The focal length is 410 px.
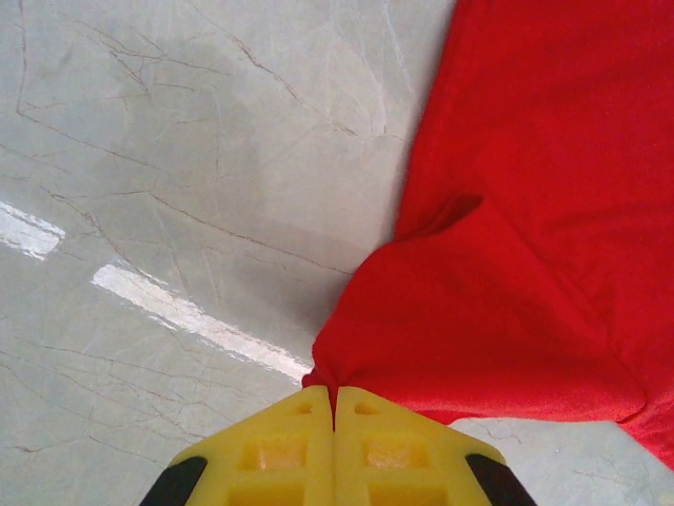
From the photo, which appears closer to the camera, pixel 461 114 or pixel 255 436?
pixel 255 436

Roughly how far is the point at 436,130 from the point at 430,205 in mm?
29

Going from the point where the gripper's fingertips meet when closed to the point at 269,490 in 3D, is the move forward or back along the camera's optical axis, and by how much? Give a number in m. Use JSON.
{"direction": "back", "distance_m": 0.035}

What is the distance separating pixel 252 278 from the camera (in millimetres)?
151

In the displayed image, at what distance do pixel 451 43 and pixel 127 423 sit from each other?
18.2 centimetres

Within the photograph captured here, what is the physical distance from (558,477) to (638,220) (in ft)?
0.571

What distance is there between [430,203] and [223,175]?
0.268 ft

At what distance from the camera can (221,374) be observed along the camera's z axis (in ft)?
0.529

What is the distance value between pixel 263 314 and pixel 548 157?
14.0 centimetres

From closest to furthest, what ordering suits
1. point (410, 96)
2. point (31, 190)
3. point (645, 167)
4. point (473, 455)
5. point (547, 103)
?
point (473, 455)
point (31, 190)
point (410, 96)
point (547, 103)
point (645, 167)

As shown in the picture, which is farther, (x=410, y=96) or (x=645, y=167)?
(x=645, y=167)

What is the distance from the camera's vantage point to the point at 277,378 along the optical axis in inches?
6.71

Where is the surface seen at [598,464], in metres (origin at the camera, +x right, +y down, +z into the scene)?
(0.184, 0.144, 0.281)

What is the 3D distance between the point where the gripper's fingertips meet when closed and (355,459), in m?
0.031

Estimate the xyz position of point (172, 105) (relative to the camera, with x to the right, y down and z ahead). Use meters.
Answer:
(-0.048, -0.045, 0.123)

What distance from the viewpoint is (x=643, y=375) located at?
0.252 m

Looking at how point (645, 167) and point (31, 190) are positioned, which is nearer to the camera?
point (31, 190)

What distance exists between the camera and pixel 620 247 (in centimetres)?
21.7

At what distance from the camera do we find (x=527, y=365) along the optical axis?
204 millimetres

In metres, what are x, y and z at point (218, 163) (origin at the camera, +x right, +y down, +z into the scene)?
(-0.036, -0.029, 0.133)

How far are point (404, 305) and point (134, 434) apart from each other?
0.119m

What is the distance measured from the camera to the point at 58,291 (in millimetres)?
131

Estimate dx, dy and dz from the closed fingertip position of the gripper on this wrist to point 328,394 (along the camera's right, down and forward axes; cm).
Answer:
(-0.1, -0.6, -0.8)

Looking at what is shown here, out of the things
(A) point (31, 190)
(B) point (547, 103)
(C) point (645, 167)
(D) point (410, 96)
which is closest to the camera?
(A) point (31, 190)

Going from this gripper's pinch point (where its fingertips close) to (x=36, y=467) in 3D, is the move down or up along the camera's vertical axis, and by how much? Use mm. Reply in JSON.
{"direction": "down", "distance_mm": 43}

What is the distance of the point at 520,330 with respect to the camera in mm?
204

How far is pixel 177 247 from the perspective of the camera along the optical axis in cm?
13.9
